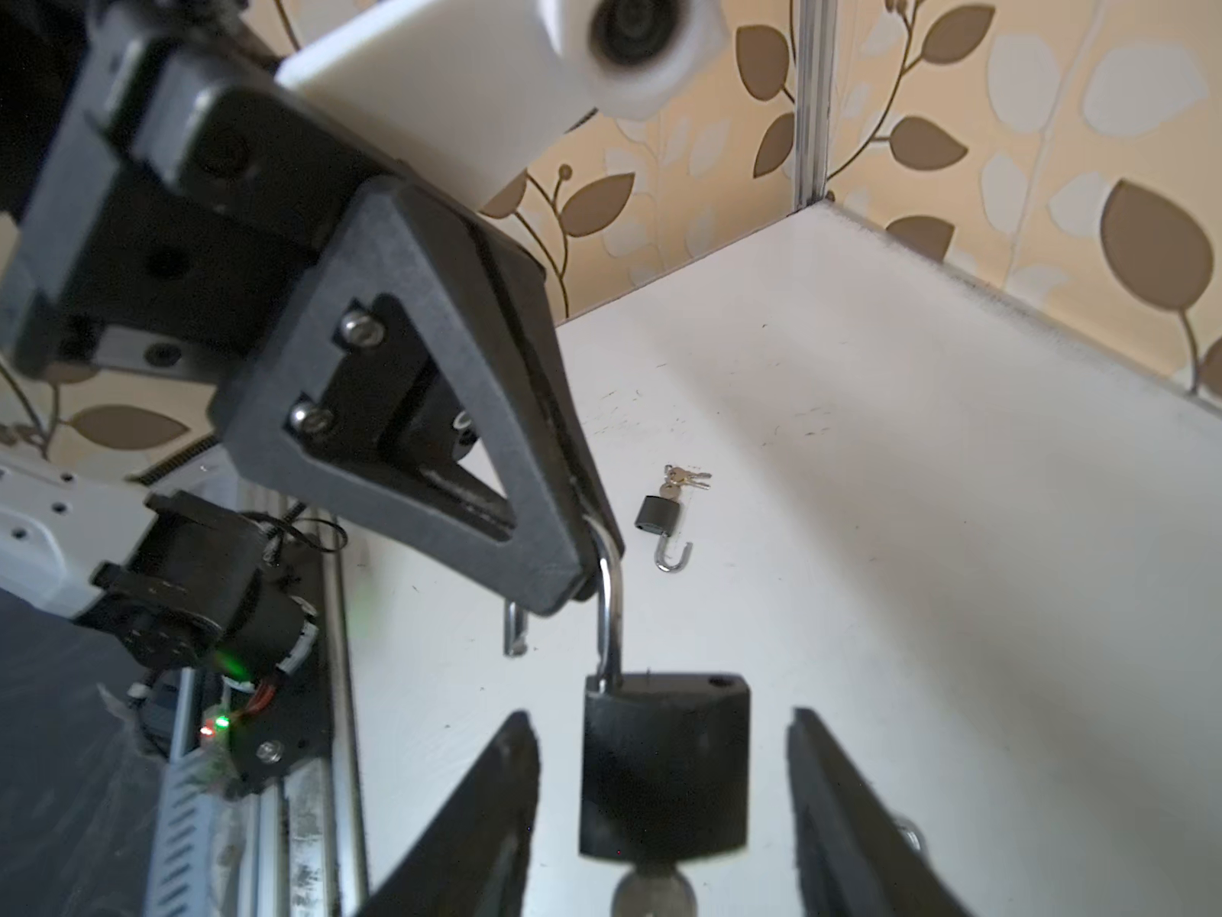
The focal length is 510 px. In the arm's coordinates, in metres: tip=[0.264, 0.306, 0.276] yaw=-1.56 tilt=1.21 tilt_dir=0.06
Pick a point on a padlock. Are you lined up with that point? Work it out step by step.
Padlock: pixel (664, 769)
Going straight down, the gripper lands at: (659, 739)
Offset right in the image ≈ 0.002 m
Offset up in the image ≈ -0.006 m
Image right, in the arm's axes = (cos(yaw), sin(yaw)) = (cos(-1.56), sin(-1.56)) = (0.011, -1.000)
Image up, in the arm's axes = (-sin(yaw), cos(yaw)) = (1.000, 0.011)
Move = offset right · image right + offset up · image up = 0.002 · (0.011, -1.000) + (-0.006) · (1.000, 0.011) = (-0.006, -0.002) m
New position = tip + move = (0.264, 0.306) + (-0.006, -0.002) = (0.258, 0.304) m
Distance to move = √((-0.006)² + (-0.002)²) = 0.006 m
Lined up (within 0.02 m)? 0.006 < 0.02, so yes
